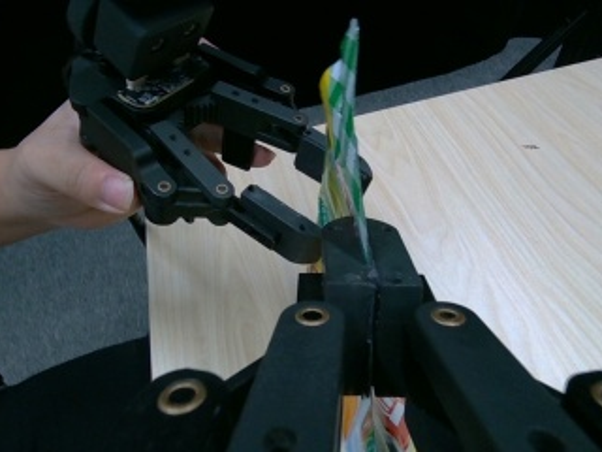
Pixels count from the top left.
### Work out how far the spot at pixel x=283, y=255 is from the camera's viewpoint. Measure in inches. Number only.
7

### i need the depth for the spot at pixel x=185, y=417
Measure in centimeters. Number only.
5

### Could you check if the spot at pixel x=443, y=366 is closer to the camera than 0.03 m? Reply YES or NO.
NO

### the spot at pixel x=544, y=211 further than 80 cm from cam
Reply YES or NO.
NO

